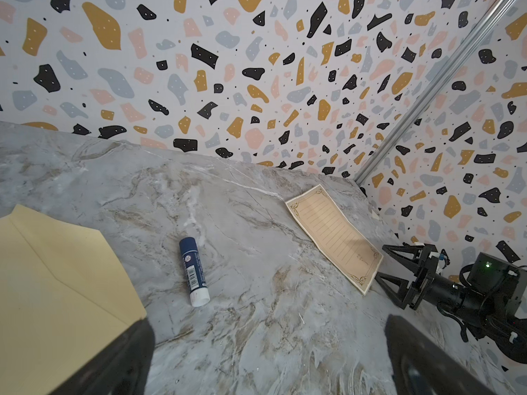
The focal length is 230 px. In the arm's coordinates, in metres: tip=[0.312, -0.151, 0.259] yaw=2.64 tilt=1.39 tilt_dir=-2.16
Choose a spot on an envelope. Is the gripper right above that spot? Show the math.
Envelope: pixel (39, 297)
Going straight down, the gripper lands: below the image
Offset right in the image ~ -0.172 m
Offset up in the image ~ 0.106 m
Image right, in the arm's axes = (cos(yaw), sin(yaw)) = (cos(2.64), sin(2.64)) = (-0.877, 0.481)
Image up, in the arm's axes = (-sin(yaw), cos(yaw)) = (-0.481, -0.877)
Move = offset right * image right + offset up * image up = -0.172 * (-0.877, 0.481) + 0.106 * (-0.481, -0.877) = (0.100, -0.176) m
New position = tip + move = (0.312, -0.151) + (0.100, -0.176) = (0.412, -0.327) m
Distance to move = sqrt(0.100**2 + (-0.176)**2) = 0.202 m
Lined up (within 0.02 m)? 0.202 >= 0.02, so no
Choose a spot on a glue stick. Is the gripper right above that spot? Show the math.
Glue stick: pixel (187, 244)
Going straight down, the gripper lands: below the image
Offset right in the image ~ -0.036 m
Offset up in the image ~ 0.207 m
Image right, in the arm's axes = (cos(yaw), sin(yaw)) = (cos(2.64), sin(2.64)) = (-0.877, 0.481)
Image up, in the arm's axes = (-sin(yaw), cos(yaw)) = (-0.481, -0.877)
Move = offset right * image right + offset up * image up = -0.036 * (-0.877, 0.481) + 0.207 * (-0.481, -0.877) = (-0.068, -0.199) m
New position = tip + move = (0.312, -0.151) + (-0.068, -0.199) = (0.244, -0.350) m
Distance to move = sqrt((-0.068)**2 + (-0.199)**2) = 0.210 m
Lined up (within 0.02 m)? 0.210 >= 0.02, so no
